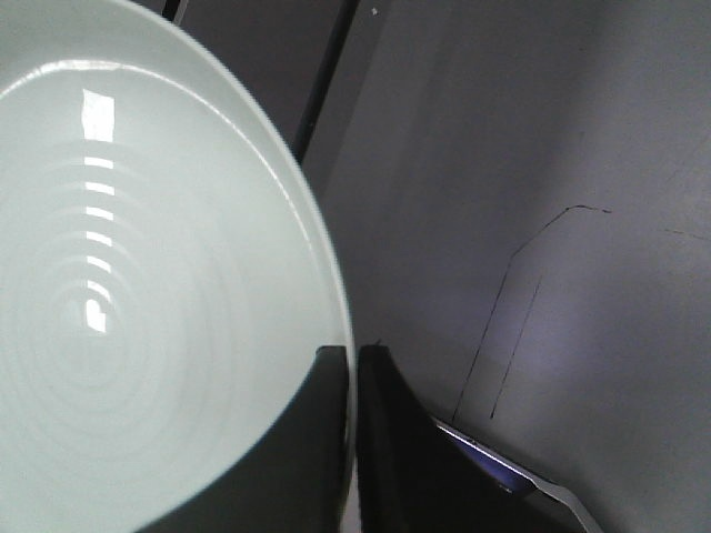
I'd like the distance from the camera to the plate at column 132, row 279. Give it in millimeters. 151 mm
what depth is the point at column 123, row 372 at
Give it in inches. 6.0 in
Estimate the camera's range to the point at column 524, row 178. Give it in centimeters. 112.1 cm
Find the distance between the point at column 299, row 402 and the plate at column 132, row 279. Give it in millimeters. 81 mm
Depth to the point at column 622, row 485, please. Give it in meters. 0.972 m
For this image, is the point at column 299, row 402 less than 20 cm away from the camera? yes
